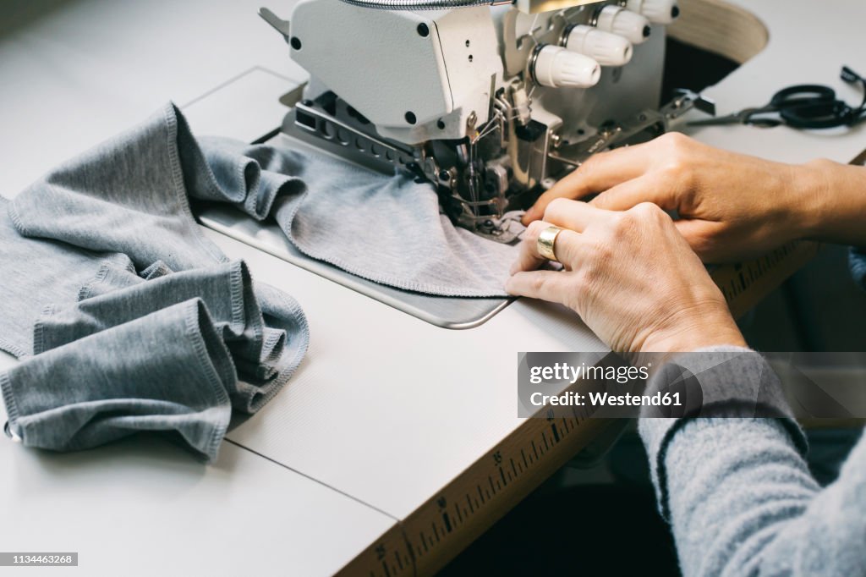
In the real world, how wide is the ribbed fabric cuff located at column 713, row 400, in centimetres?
8.2 cm
